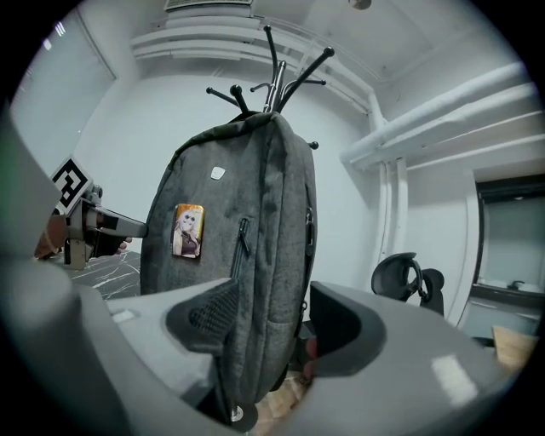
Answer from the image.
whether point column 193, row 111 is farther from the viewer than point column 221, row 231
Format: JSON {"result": true}
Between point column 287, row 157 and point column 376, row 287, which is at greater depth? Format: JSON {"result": "point column 376, row 287"}
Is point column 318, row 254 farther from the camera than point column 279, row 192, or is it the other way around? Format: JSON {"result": "point column 318, row 254"}
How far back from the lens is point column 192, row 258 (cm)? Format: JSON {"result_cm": 15.3}
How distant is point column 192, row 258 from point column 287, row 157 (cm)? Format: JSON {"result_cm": 17.1}
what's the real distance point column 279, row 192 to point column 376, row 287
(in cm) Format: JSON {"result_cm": 53.3}
